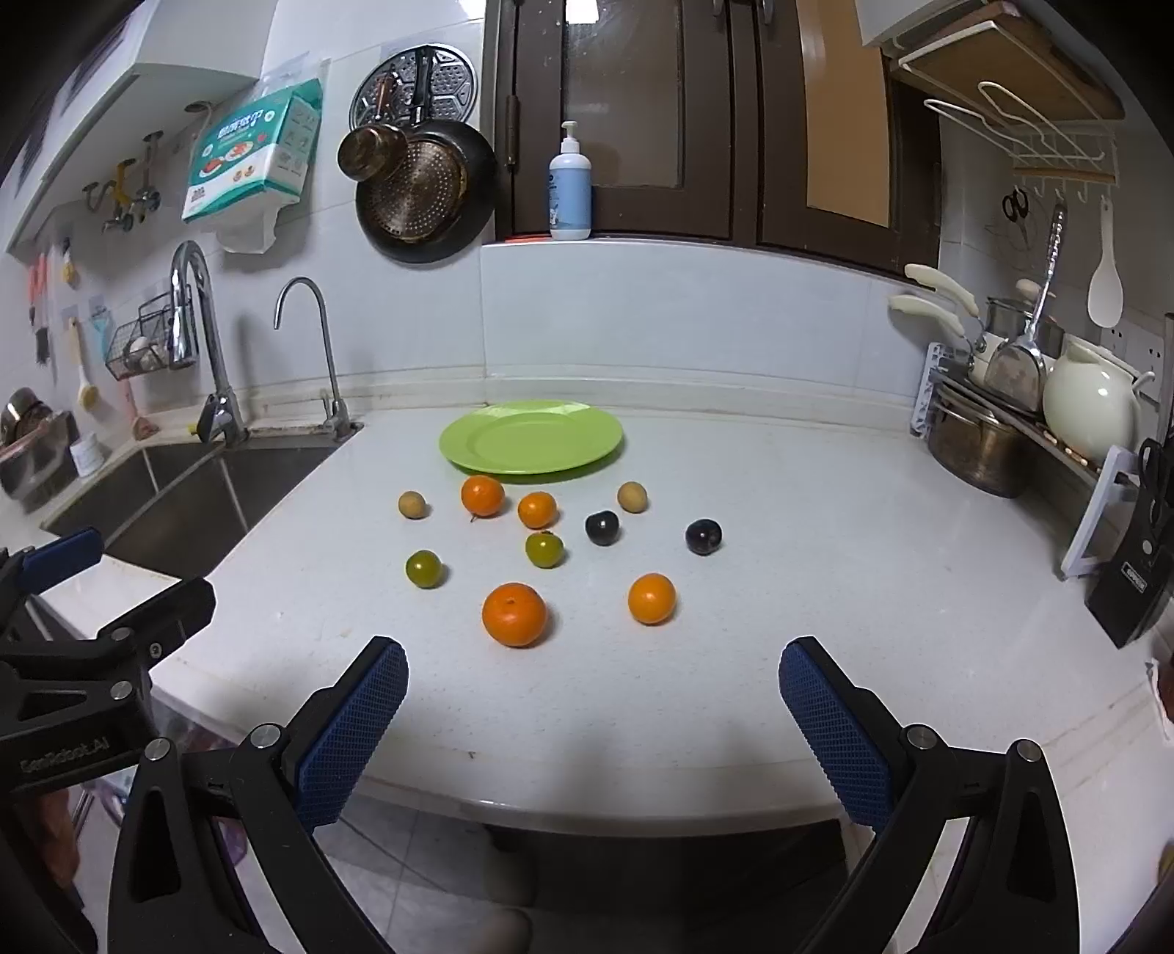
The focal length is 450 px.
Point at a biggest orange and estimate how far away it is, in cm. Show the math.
Position in the image: (514, 613)
Edge pixels: (494, 590), (536, 642)
Span in the image = sqrt((536 - 494)^2 + (642 - 590)^2) = 67 px
Real span ≈ 4.2 cm
Distance from the camera = focal length * real span / span in the image = 450 * 4.2 / 67 = 28.2 cm
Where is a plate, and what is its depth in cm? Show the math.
Position in the image: (530, 437)
Edge pixels: (439, 446), (623, 434)
Span in the image = sqrt((623 - 439)^2 + (446 - 434)^2) = 184 px
Real span ≈ 21.4 cm
Distance from the camera = focal length * real span / span in the image = 450 * 21.4 / 184 = 52.3 cm
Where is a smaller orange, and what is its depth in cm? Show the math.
Position in the image: (651, 599)
Edge pixels: (652, 572), (652, 625)
Span in the image = 625 - 572 = 53 px
Real span ≈ 3.5 cm
Distance from the camera = focal length * real span / span in the image = 450 * 3.5 / 53 = 29.7 cm
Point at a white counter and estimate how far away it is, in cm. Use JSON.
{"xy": [808, 529], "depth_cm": 39.0}
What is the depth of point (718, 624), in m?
0.294
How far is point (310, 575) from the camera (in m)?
0.325
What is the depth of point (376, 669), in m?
0.088
